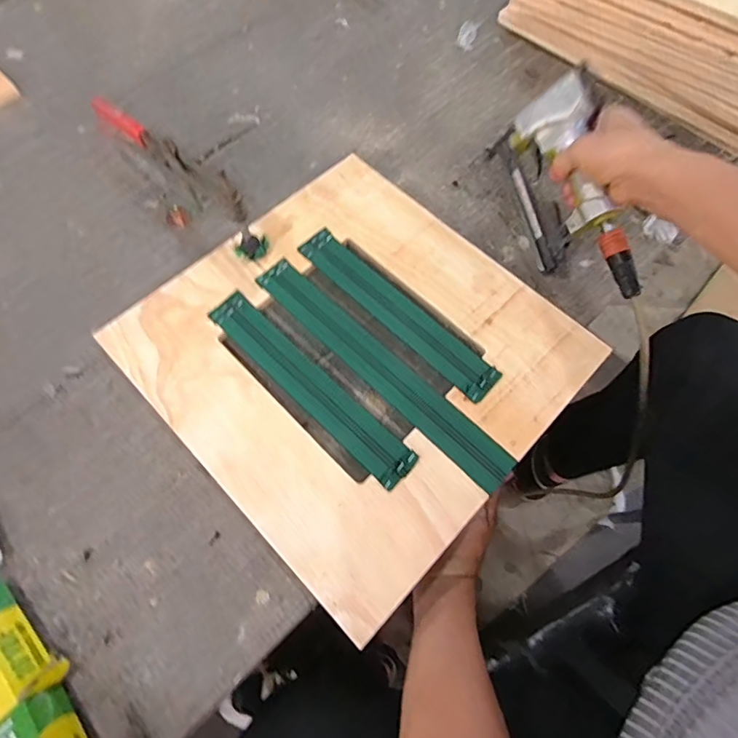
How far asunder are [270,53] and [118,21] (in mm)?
268

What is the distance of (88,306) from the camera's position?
1.990 feet

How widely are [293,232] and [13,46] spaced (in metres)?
0.618

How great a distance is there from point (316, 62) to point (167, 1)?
0.966 ft

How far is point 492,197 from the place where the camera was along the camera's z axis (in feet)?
2.118

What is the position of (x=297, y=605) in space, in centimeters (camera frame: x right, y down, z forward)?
(-6.8, 22.4, 46.3)

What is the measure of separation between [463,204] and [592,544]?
28.24 inches

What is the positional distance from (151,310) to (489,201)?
0.445 meters

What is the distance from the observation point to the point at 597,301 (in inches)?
23.12

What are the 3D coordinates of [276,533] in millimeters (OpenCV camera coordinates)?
(-89, 159, 475)

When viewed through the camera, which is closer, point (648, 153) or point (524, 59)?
point (648, 153)

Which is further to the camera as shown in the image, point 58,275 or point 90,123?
point 90,123

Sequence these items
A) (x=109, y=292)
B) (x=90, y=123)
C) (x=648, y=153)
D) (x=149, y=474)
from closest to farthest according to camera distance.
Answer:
(x=648, y=153), (x=149, y=474), (x=109, y=292), (x=90, y=123)

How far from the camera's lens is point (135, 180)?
674 mm

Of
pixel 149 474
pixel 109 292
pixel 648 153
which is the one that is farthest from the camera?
pixel 109 292

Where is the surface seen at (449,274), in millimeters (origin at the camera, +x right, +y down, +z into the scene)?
(96, -113, 584)

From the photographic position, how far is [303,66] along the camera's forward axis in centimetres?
77.0

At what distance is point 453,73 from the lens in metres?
0.741

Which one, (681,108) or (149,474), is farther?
(681,108)

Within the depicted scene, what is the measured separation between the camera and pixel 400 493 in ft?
1.595

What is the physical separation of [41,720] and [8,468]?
242 millimetres

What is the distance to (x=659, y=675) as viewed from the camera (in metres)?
0.372

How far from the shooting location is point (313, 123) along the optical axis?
719mm
